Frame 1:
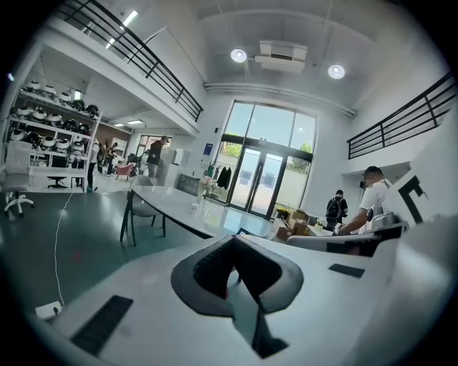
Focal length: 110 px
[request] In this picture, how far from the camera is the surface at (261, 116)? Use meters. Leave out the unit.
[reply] 3.78
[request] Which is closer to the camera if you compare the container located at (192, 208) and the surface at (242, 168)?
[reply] container located at (192, 208)
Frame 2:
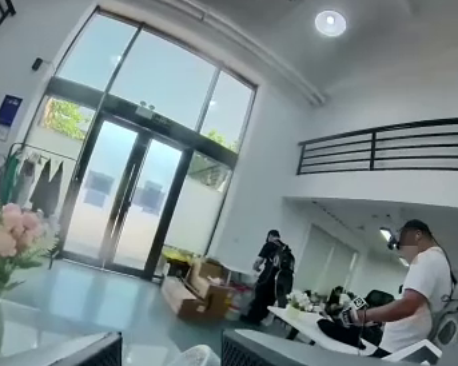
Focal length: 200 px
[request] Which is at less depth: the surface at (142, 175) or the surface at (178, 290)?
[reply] surface at (178, 290)
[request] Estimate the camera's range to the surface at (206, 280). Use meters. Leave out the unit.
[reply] 2.60
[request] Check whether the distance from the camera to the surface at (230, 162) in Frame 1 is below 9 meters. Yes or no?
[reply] Yes
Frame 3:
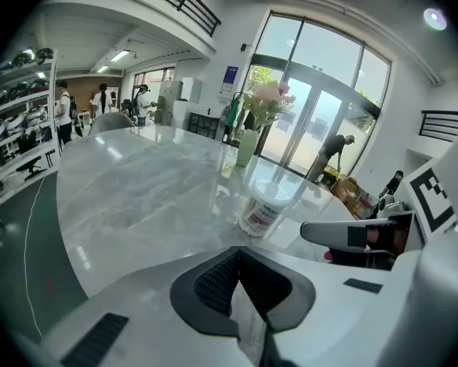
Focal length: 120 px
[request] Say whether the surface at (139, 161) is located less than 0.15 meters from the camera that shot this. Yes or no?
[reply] No
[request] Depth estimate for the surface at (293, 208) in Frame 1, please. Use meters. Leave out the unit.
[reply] 3.40
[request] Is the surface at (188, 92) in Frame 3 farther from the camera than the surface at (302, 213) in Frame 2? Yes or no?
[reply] No
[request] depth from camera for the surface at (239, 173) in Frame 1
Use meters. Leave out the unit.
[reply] 3.92
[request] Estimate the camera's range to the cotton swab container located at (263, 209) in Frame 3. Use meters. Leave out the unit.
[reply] 0.15
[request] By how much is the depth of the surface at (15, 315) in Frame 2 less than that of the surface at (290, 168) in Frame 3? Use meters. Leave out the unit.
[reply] 2.65
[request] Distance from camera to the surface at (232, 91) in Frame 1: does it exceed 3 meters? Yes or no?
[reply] Yes
